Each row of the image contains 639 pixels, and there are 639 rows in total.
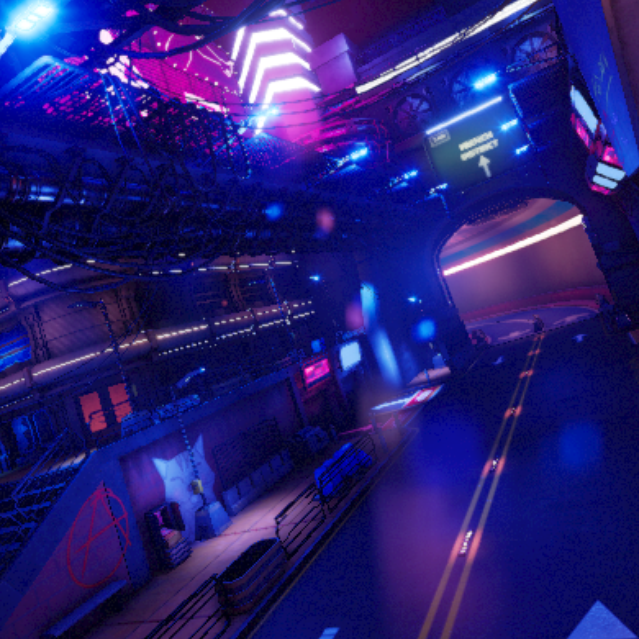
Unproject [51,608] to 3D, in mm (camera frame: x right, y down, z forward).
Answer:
(-7525, 8021, 16146)

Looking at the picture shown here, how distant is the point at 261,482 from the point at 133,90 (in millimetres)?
18407

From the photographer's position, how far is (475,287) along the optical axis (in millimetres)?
77196

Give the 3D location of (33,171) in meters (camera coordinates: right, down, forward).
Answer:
(-6.86, -3.63, 12.56)

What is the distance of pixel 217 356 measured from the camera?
3524 centimetres

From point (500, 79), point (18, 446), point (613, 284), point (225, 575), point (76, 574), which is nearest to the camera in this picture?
point (225, 575)

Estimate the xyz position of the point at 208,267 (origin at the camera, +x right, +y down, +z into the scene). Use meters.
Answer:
(-7.45, -3.69, 35.69)

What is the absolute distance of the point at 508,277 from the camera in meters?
70.6

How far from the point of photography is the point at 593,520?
41.7ft

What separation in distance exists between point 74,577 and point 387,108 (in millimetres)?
41508

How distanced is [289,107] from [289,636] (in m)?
42.4

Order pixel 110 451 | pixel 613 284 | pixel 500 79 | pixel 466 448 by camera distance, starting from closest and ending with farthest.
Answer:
pixel 110 451 < pixel 466 448 < pixel 613 284 < pixel 500 79

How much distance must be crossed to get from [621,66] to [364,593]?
13215 millimetres

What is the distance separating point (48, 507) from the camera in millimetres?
16948

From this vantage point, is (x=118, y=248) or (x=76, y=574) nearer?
(x=118, y=248)

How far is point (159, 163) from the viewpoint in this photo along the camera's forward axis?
587 inches

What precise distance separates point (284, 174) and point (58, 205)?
10.3 metres

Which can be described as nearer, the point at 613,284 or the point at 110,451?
the point at 110,451

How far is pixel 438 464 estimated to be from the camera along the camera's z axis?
2052 cm

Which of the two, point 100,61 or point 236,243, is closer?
point 100,61

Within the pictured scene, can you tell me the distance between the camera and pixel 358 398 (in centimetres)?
3829

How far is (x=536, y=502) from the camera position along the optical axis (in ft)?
48.0

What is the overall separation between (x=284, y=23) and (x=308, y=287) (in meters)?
24.8
